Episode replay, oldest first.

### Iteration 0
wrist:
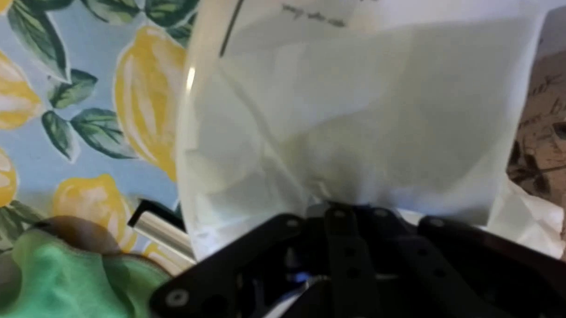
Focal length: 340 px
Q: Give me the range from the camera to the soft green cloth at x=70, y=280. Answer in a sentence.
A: I'd estimate 24.6 centimeters.

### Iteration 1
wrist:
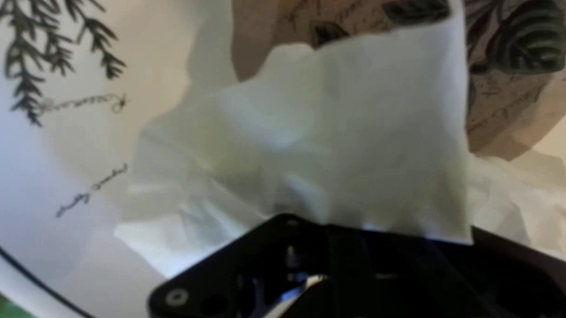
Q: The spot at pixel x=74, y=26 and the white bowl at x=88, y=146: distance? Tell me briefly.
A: Just about 4.6 centimeters.
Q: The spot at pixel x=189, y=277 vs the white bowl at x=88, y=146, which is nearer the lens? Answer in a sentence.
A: The spot at pixel x=189, y=277 sits closer.
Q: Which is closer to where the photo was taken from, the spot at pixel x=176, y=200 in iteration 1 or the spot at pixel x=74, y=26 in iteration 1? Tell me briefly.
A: Should be the spot at pixel x=74, y=26 in iteration 1.

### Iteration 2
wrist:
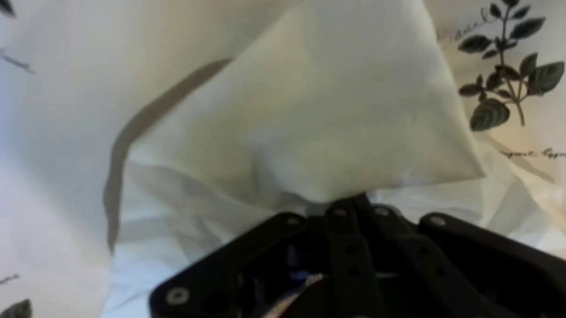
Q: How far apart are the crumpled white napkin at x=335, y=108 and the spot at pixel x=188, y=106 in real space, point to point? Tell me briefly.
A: 6.0 centimeters
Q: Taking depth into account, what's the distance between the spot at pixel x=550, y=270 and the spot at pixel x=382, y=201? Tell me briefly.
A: Best guess: 6.1 centimeters.

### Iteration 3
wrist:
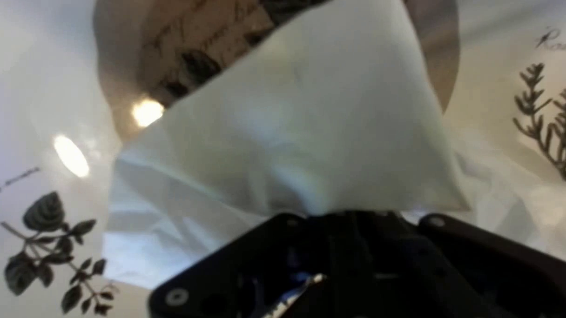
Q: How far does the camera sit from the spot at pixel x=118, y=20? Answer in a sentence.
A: That's 12.8 centimeters.
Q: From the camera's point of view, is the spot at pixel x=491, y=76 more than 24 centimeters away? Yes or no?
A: No.
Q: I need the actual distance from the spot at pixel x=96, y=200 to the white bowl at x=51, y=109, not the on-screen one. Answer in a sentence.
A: It comes to 4.5 centimeters.
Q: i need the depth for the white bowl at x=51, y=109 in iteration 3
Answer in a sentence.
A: It's about 13.8 centimeters away.
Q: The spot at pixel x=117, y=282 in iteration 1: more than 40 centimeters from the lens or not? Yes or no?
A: No.

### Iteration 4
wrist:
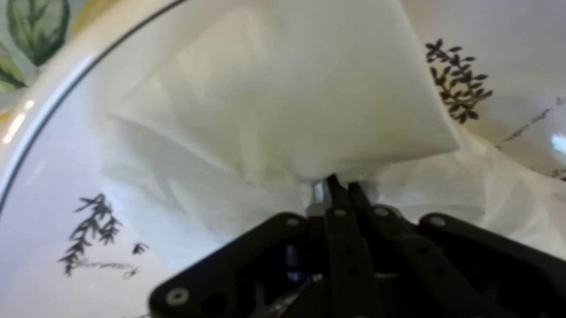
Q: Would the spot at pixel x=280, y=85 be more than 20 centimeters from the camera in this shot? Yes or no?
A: No.
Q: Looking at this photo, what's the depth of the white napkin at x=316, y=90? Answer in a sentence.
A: That's 14.2 centimeters.

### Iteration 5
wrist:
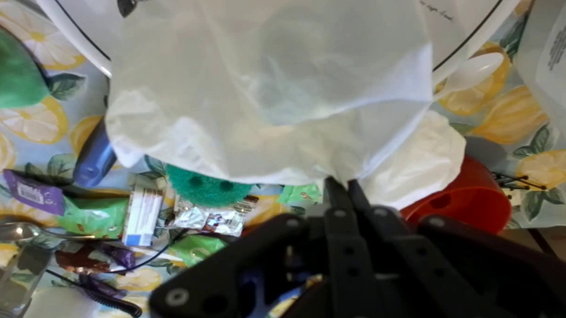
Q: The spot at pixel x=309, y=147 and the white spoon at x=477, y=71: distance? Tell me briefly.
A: 26.7 centimeters
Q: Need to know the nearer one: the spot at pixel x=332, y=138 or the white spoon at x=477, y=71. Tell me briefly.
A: The spot at pixel x=332, y=138, by the look of it.
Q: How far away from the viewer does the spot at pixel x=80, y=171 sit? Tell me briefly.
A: Roughly 36.3 centimeters from the viewpoint.
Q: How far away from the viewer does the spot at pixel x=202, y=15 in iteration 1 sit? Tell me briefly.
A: Estimated at 12.9 centimeters.
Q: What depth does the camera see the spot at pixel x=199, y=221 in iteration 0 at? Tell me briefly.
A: Estimated at 14.5 centimeters.
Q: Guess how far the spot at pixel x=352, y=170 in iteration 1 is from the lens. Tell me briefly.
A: Looks like 13.4 centimeters.
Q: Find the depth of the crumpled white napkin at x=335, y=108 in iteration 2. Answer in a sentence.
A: The camera is 14.0 centimeters from the crumpled white napkin at x=335, y=108 in iteration 2.
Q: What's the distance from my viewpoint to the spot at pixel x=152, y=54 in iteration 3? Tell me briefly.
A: Looks like 13.5 centimeters.
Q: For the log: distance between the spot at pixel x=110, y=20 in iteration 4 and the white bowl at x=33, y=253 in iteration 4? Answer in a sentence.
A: I get 10.4 centimeters.
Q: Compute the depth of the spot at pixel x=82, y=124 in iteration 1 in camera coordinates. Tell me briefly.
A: Close to 13.3 centimeters.
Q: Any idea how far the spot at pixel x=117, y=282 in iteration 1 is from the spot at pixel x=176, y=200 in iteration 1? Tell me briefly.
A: Just about 4.4 centimeters.
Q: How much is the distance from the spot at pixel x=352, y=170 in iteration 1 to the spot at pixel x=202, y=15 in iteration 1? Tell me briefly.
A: Close to 8.3 centimeters.
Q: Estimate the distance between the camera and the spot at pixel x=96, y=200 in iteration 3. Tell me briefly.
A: 15.8 centimeters.
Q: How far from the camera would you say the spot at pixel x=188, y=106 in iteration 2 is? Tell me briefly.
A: 13.8 centimeters from the camera.
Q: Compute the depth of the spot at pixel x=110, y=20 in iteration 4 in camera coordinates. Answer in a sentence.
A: It's about 12.0 centimeters away.
